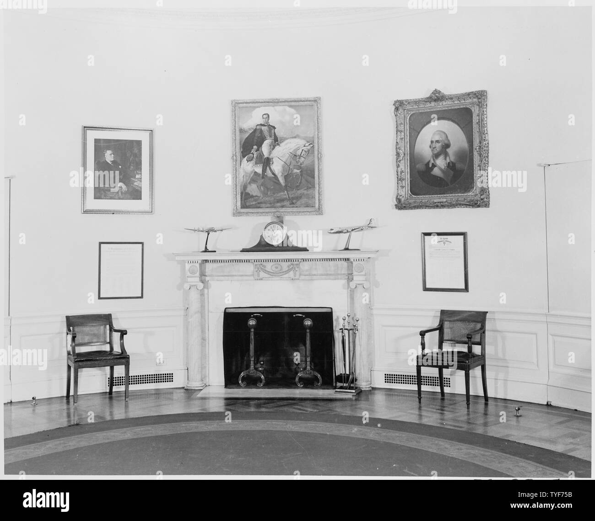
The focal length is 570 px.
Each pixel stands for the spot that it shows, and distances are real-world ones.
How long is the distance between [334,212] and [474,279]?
1908 mm

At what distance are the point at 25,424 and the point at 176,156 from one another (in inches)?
141

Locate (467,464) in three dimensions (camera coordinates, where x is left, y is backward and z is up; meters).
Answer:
(-1.29, -4.35, -1.55)

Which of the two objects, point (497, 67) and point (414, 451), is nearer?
point (414, 451)

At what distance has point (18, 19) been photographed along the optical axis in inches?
266

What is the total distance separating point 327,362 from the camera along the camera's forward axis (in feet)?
22.7

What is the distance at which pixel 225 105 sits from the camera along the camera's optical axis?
738 cm

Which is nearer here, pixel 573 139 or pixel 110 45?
pixel 573 139

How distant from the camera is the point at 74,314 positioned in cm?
703

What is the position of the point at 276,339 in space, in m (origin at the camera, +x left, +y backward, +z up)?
(0.26, -7.05, -0.97)

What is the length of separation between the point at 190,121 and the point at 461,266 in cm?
386

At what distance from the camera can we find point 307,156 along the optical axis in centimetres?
732

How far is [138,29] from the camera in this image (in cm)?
723

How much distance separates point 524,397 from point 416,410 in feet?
4.54

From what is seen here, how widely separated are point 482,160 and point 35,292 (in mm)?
5522

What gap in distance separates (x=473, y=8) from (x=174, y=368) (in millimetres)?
5722

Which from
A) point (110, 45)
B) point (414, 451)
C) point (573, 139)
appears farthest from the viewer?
point (110, 45)

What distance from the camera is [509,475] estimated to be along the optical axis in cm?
413

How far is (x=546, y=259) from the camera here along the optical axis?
634cm

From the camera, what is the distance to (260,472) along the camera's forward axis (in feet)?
13.8

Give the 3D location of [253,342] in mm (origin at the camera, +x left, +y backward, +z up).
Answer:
(537, -6957, -993)

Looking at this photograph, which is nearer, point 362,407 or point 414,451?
point 414,451

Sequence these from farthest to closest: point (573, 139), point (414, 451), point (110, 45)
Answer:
point (110, 45)
point (573, 139)
point (414, 451)
